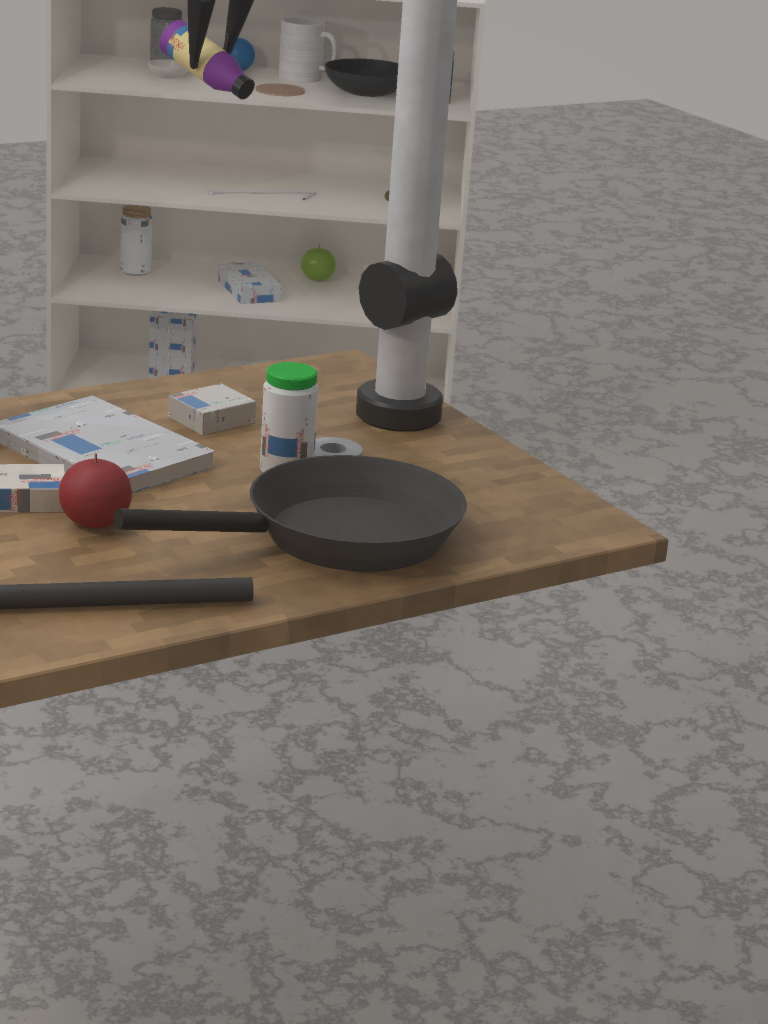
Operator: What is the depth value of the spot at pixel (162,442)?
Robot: 7.7 feet
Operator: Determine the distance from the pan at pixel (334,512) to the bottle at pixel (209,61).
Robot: 2.4 feet
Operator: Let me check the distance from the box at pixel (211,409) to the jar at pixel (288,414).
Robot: 0.6 feet
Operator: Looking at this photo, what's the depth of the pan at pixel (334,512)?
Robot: 7.3 feet
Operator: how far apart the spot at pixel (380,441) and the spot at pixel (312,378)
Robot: 0.7 feet
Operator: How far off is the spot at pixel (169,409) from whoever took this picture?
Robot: 8.1 feet
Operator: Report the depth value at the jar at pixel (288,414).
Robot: 7.5 feet
